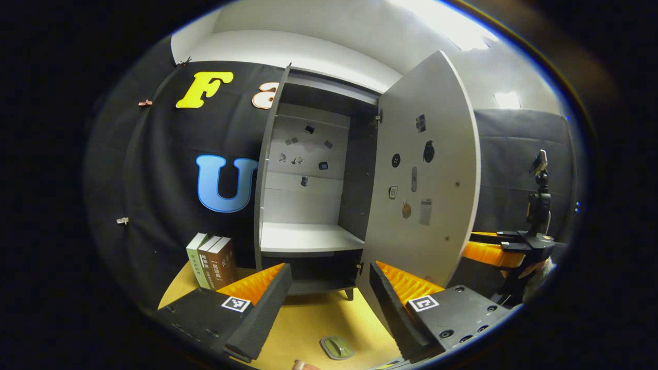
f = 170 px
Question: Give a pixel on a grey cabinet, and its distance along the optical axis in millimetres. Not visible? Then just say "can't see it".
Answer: [304, 237], 562 mm

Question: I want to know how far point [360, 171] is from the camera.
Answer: 655 mm

